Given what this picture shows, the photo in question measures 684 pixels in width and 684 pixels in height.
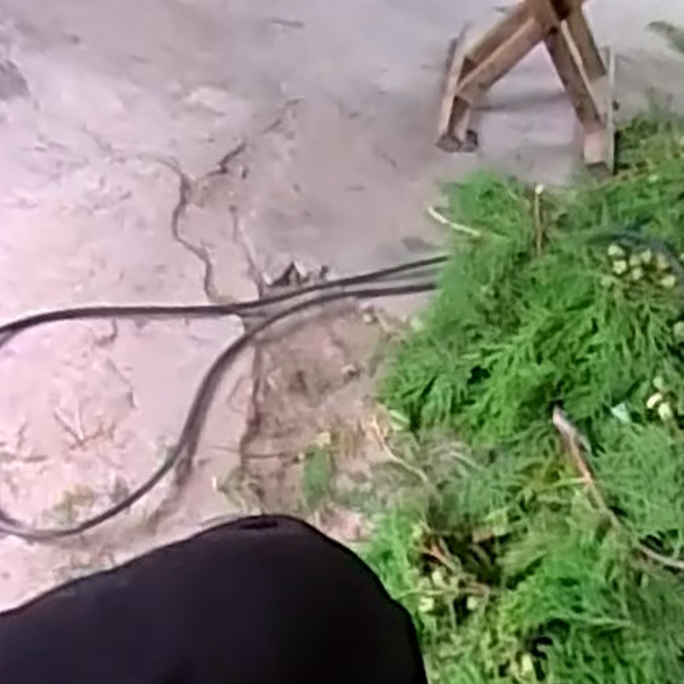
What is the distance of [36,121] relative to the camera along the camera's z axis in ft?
3.85

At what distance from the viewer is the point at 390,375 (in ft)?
3.31

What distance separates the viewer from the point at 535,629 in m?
0.73

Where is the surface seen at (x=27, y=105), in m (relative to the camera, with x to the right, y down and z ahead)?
(-0.391, -0.294, 1.194)

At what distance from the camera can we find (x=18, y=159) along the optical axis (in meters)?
1.18

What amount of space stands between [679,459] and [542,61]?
736 mm

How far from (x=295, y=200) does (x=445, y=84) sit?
31.0 cm

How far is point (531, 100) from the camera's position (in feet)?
4.48

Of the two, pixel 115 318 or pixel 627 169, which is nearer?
pixel 115 318

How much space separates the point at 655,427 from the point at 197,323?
0.48m

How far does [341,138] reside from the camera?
1.27 m

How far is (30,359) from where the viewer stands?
1.01 m

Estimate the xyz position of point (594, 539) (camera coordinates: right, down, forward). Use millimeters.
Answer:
(203, 158, 764)

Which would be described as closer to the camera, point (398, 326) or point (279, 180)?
point (398, 326)

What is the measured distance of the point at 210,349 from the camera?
3.338ft

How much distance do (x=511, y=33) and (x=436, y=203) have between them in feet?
0.96

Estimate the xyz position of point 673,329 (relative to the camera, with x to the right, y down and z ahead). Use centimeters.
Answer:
(30.1, -1.1, 85.2)

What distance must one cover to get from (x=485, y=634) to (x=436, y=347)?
358 millimetres

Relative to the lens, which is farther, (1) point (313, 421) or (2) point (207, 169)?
(2) point (207, 169)

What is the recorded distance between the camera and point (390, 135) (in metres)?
1.28

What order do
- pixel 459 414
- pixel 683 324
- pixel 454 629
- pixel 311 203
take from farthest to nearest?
pixel 311 203, pixel 459 414, pixel 683 324, pixel 454 629

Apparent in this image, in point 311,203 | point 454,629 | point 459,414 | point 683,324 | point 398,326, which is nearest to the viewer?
point 454,629

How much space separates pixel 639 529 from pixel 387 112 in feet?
2.48
